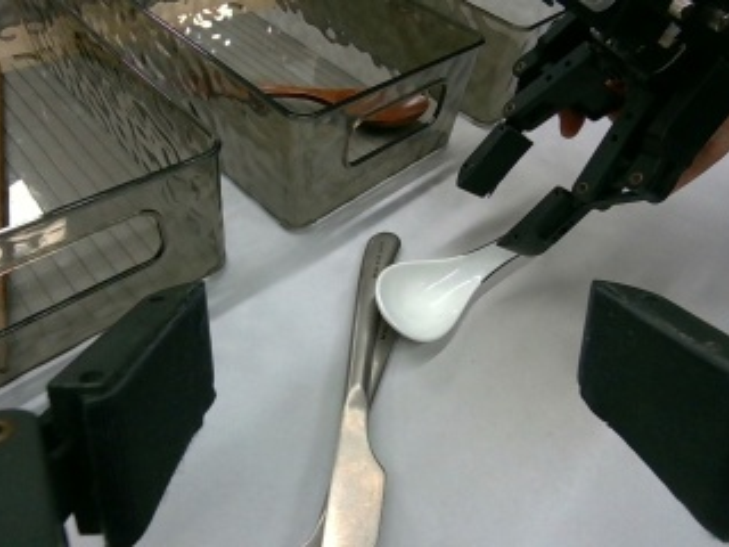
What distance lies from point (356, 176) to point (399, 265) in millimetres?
67

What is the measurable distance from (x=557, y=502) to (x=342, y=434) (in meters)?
0.10

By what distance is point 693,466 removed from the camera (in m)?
0.07

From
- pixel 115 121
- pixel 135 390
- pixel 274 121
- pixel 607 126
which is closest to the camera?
pixel 135 390

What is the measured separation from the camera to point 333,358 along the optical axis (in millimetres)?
234

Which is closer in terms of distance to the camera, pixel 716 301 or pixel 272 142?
pixel 272 142

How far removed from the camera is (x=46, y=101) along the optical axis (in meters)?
0.32

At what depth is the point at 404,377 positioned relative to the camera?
23.3cm

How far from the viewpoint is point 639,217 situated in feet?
1.10

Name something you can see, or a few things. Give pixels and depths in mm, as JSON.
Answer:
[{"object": "metal cutlery", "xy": [361, 420], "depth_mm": 205}]

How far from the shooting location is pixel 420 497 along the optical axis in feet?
0.66

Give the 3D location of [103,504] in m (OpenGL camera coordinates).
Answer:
(-0.035, -0.031, -0.064)

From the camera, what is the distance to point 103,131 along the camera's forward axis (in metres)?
0.31

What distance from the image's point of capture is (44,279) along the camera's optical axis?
23.5 cm

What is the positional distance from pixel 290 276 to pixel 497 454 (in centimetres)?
13.2

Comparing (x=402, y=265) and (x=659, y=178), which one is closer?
(x=659, y=178)

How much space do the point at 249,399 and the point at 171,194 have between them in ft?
0.31

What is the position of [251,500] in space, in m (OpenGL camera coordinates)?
(-0.044, -0.088, -0.190)
